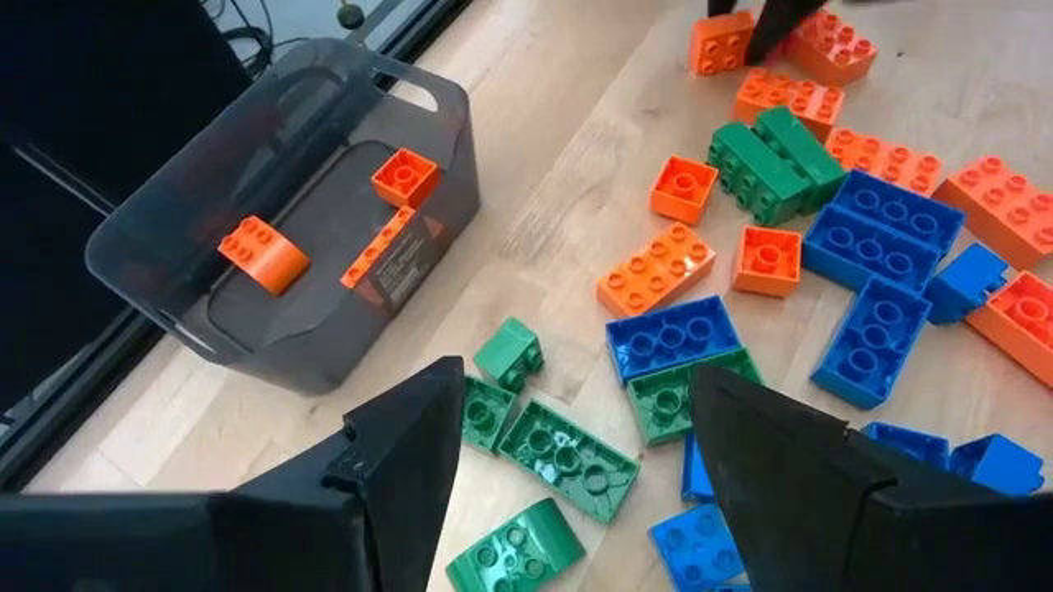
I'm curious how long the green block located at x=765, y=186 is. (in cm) 6.9 centimeters
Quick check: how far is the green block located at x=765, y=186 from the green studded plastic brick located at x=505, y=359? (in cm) 18.4 centimeters
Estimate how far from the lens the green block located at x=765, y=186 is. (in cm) 31.4 centimeters
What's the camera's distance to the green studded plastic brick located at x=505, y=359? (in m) 0.284 meters
